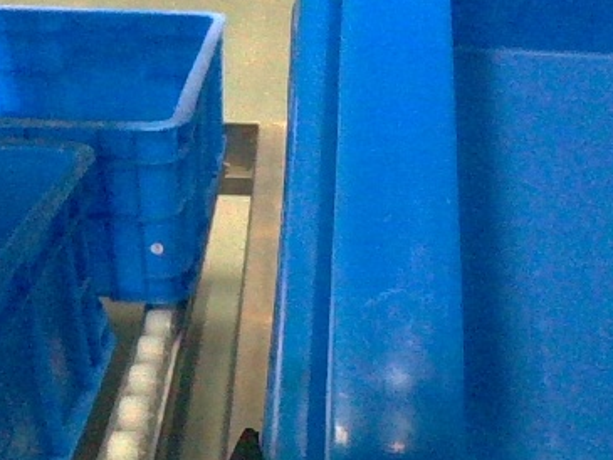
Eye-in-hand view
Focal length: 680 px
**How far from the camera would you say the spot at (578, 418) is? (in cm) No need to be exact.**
23 cm

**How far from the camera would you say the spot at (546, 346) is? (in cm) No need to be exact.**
25 cm

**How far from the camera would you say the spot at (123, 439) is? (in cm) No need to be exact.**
48 cm

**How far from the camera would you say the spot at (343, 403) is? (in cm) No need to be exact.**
7 cm

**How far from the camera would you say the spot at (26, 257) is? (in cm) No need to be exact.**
35 cm

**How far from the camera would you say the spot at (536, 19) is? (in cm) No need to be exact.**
31 cm

